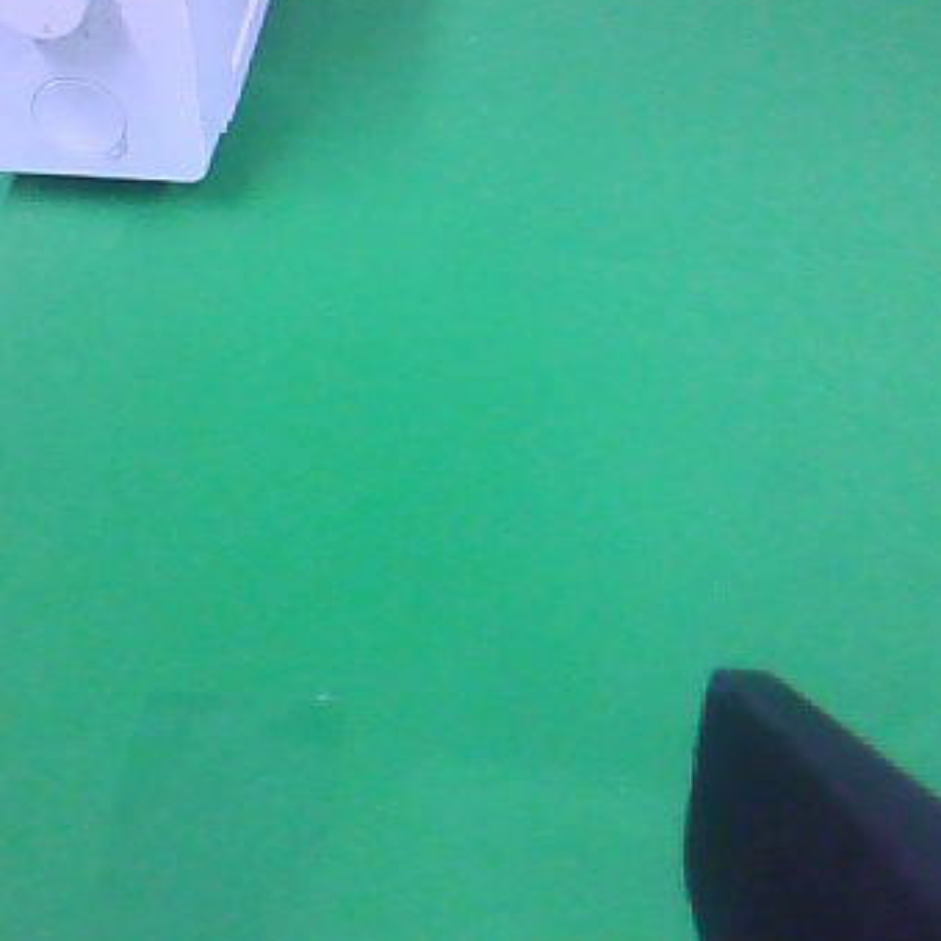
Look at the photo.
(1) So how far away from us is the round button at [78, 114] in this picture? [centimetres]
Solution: About 51 centimetres.
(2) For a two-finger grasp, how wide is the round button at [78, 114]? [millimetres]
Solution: About 34 millimetres.
